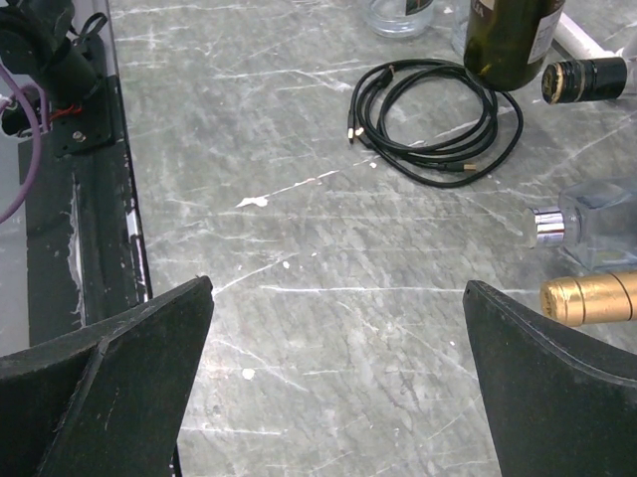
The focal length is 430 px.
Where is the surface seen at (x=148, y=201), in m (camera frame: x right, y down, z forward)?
(-0.185, -0.041, 0.487)

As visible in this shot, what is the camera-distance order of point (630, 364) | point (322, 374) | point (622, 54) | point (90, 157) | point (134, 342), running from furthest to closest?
point (90, 157)
point (622, 54)
point (322, 374)
point (134, 342)
point (630, 364)

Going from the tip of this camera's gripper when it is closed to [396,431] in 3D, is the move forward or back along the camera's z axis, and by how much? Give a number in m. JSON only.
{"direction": "forward", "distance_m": 0.200}

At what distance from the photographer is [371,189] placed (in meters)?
0.451

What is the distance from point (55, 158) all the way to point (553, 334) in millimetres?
577

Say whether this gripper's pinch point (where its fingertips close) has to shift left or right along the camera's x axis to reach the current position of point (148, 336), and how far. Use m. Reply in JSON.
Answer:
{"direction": "left", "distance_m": 0.047}

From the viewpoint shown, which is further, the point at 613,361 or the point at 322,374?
the point at 322,374

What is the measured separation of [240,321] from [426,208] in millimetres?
213

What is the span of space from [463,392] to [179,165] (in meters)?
0.380

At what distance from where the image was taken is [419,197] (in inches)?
17.24

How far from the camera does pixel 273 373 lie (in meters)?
0.386

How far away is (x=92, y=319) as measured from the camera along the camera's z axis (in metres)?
0.432

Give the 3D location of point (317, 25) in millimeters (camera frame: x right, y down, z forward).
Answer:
(-1, -283, 571)

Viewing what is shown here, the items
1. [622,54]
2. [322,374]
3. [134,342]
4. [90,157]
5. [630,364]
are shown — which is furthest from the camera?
[90,157]

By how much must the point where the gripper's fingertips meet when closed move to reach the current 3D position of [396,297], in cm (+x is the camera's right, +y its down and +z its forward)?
(6.7, 3.7, 24.8)

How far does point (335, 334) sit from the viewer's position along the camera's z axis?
0.391 m

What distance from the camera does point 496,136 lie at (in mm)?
454

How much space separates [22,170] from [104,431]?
0.546 metres

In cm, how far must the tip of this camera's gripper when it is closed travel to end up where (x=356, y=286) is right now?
26.1

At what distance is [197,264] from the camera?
444 mm

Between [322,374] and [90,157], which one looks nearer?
[322,374]

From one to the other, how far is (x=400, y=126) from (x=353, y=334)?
0.782ft

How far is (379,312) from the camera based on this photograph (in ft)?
1.290

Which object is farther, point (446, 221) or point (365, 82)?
point (365, 82)

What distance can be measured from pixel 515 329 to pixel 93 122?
564 millimetres

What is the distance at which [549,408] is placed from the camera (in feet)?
0.265

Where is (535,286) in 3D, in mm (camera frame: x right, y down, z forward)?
(199, 44, 380)
